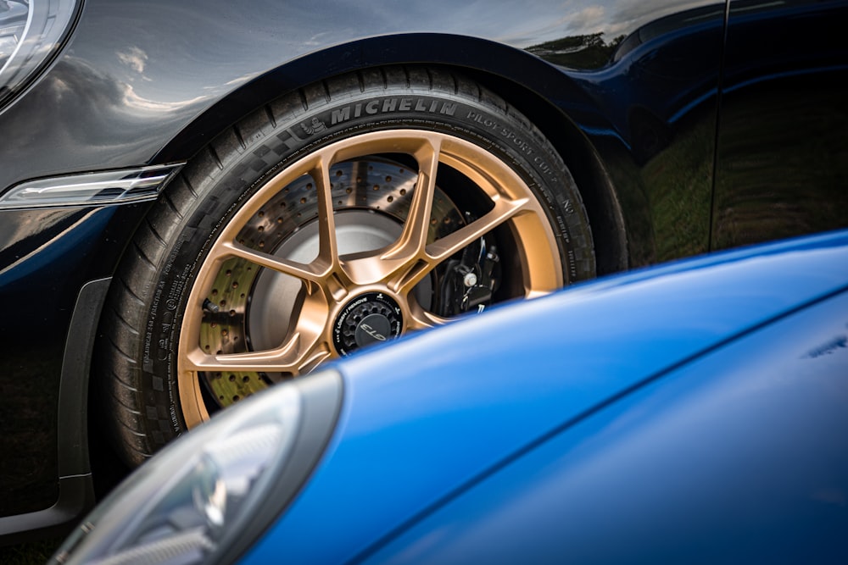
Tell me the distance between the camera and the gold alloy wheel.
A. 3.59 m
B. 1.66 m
B
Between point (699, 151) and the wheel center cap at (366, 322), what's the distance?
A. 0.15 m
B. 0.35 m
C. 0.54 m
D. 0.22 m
C
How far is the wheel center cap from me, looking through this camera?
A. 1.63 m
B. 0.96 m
A
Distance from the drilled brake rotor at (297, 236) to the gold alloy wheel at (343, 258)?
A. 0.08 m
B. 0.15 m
A
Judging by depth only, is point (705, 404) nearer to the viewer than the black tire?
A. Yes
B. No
A
